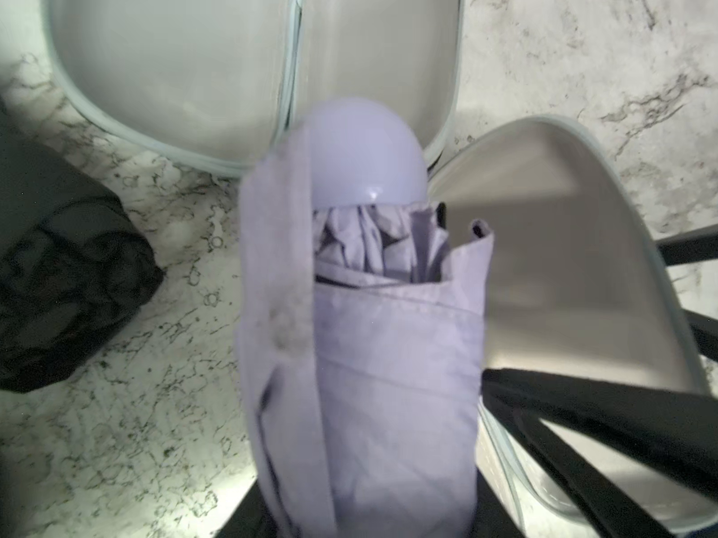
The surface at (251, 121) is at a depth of 6.2 in.
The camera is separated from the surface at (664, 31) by 8.4 in.
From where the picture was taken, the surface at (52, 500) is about 5.1 in away.
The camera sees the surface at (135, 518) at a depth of 5.2 in.
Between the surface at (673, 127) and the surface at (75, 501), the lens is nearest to the surface at (75, 501).
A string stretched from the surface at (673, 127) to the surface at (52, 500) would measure 15.8 in.
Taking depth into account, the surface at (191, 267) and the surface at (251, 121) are 3.0 in apart.
